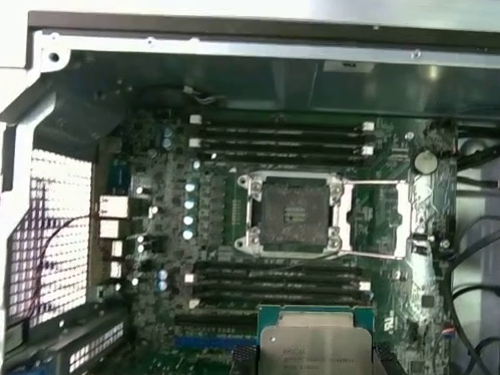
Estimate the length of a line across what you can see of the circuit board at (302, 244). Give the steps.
Physical size ≈ 28.0 cm
Edge pixels: (131, 244), (449, 245)
Apparent size = sqrt((449 - 131)^2 + (245 - 244)^2) = 318 px
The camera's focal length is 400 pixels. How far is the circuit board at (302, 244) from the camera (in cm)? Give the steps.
Depth = focal length * physical size / apparent size = 400 * 28.0 / 318 = 35.2 cm
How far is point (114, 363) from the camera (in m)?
0.300
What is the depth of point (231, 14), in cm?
37.6
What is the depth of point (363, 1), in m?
0.379
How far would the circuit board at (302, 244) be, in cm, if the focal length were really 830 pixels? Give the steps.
Depth = focal length * physical size / apparent size = 830 * 28.0 / 318 = 73.1 cm
